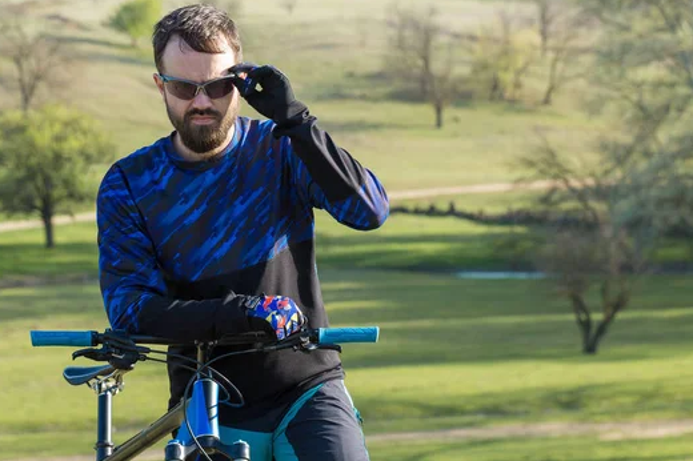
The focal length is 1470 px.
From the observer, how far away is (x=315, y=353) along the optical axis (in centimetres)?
397

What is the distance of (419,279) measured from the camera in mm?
61580

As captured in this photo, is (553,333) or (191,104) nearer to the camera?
(191,104)

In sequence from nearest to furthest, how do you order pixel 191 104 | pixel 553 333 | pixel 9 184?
pixel 191 104, pixel 553 333, pixel 9 184

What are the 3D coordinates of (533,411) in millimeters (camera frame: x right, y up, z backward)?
(3380, -3260, -26542)

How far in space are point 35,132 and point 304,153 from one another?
7224 centimetres

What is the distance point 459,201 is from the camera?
79809 millimetres

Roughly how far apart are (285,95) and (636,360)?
31039mm

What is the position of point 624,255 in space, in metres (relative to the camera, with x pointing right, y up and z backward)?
(7.23, -0.64, -38.27)

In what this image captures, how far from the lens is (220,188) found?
4.01 metres

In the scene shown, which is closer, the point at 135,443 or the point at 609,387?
the point at 135,443

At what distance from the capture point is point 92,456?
71.7 feet

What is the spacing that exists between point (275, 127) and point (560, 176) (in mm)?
48796

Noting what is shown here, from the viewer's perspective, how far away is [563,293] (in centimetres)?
3623

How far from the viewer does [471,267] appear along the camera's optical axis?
67.7 m

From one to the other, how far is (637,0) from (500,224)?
22.6 metres

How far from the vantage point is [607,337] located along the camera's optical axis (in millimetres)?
41161

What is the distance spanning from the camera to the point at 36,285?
65.2 m

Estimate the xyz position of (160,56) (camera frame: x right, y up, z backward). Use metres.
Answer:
(-0.49, 0.46, -3.90)

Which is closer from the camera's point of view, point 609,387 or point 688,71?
point 609,387

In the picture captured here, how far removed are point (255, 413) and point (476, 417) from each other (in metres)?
21.7

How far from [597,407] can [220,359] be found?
23339 mm

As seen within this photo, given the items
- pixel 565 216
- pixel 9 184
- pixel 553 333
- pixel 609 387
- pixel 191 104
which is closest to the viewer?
pixel 191 104
